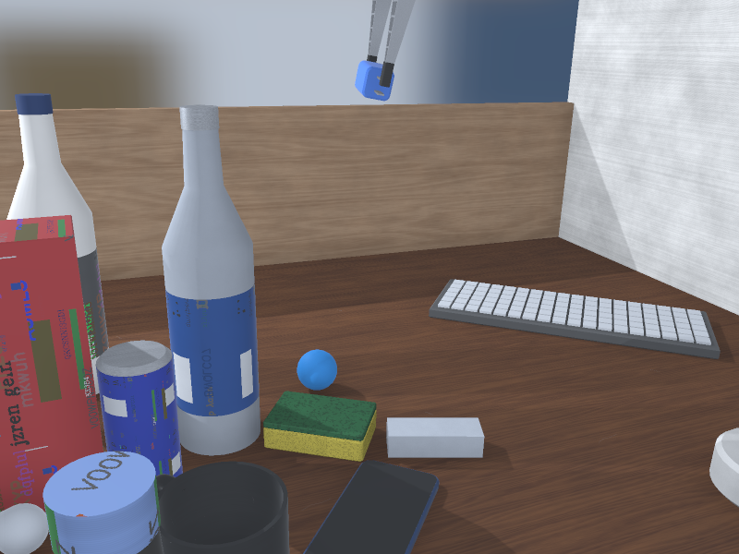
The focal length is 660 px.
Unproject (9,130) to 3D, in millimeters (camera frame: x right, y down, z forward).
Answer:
(-494, -201, 908)

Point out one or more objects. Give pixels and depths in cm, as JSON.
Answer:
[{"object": "block", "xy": [434, 437], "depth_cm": 58.9}, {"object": "can", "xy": [140, 403], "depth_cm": 46.9}, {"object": "plug", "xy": [371, 81], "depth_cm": 61.7}, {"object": "ball", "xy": [317, 369], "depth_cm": 68.5}]

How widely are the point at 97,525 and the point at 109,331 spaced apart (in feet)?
2.33

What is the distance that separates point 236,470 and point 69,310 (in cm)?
16.4

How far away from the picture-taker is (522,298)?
3.049 feet

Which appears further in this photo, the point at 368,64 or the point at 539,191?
the point at 539,191

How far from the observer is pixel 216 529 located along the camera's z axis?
0.47 metres

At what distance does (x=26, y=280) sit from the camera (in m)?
0.45

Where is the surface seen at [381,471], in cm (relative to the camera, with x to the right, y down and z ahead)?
(1.0, 16.5, 56.2)

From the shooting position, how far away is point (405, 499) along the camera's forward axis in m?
0.53

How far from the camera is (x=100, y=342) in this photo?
68.5cm

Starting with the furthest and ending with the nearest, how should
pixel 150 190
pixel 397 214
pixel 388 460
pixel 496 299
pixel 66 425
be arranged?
pixel 397 214 > pixel 150 190 > pixel 496 299 > pixel 388 460 > pixel 66 425

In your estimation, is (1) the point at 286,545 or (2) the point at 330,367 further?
(2) the point at 330,367

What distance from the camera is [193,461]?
1.916ft

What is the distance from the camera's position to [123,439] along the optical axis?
0.48 meters

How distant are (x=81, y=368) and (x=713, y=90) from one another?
891 mm

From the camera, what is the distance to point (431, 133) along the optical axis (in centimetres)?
113.4

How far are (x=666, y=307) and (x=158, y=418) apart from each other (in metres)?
0.71
